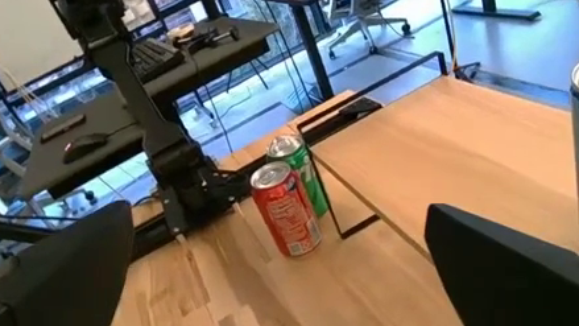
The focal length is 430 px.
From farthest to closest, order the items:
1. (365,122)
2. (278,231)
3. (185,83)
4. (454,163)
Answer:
(185,83), (278,231), (365,122), (454,163)

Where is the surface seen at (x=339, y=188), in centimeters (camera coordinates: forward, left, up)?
(69.2, -7.7, -3.9)

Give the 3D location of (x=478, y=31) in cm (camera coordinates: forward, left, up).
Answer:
(302.1, -128.6, 90.9)

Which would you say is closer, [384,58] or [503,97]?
[503,97]

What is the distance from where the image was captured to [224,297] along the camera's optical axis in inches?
22.62

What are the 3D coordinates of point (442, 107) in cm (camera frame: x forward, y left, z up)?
(48.9, -16.8, 6.2)

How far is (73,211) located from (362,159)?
2.91m

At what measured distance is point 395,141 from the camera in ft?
1.52

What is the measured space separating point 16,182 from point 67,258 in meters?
3.08

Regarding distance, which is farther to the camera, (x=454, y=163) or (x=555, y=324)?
(x=454, y=163)

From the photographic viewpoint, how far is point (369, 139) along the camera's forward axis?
0.49 m

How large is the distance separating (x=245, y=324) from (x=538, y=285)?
0.49 metres

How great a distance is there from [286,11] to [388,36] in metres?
0.84

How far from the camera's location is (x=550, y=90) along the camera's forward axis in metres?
2.16

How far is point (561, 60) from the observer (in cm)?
235.8

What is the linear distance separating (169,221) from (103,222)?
671 millimetres

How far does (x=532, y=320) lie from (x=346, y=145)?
1.373 feet

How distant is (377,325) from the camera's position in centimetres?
46.7

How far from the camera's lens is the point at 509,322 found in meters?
0.08

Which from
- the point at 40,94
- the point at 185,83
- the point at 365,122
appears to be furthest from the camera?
the point at 40,94

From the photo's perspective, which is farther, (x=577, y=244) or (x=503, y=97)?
(x=503, y=97)

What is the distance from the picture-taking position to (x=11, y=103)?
285.4 centimetres

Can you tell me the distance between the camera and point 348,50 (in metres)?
3.47
